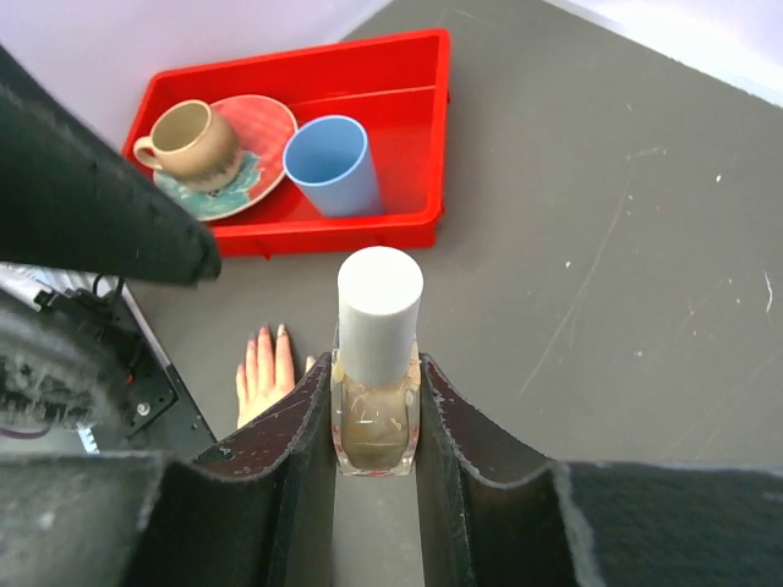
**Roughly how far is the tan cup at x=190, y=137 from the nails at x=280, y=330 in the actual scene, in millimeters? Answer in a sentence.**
Taking depth into account, the tan cup at x=190, y=137 and the nails at x=280, y=330 are 293 mm apart.

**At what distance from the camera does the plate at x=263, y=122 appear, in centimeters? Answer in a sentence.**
Measured from the camera, the plate at x=263, y=122 is 67.9 cm away.

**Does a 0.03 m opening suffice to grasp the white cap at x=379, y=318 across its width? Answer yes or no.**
yes

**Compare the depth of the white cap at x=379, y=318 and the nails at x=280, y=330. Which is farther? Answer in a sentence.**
Looking at the white cap at x=379, y=318 and the nails at x=280, y=330, the one further back is the nails.

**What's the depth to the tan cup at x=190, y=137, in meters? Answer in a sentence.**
The estimated depth of the tan cup at x=190, y=137 from the camera is 0.619 m.

